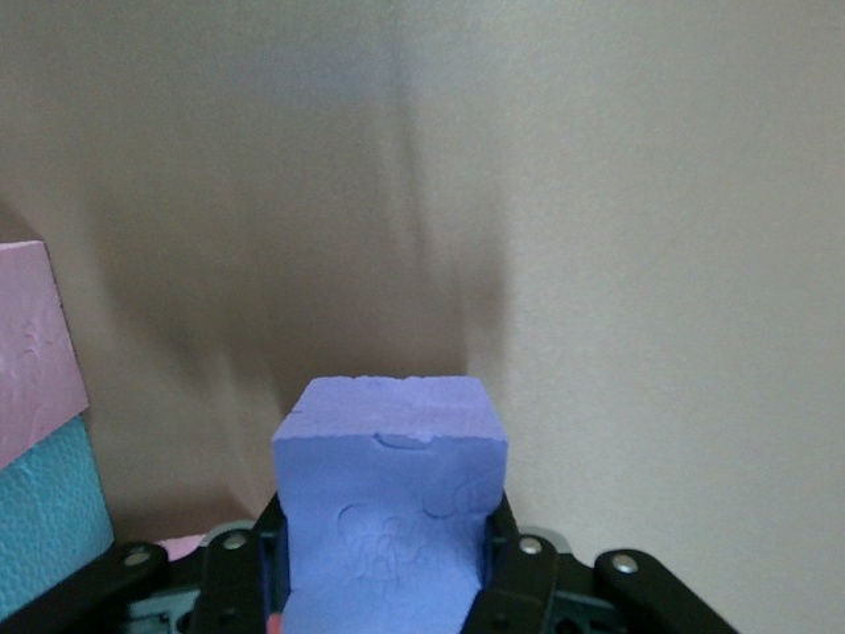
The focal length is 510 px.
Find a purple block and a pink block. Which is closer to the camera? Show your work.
Purple block: pixel (391, 462), depth: about 12.2 cm
Pink block: pixel (42, 390), depth: about 17.0 cm
Compare the depths: 12.2 < 17.0
Closer: purple block
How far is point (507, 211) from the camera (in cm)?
17.8
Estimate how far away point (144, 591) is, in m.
0.102
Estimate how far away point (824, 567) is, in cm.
22.1
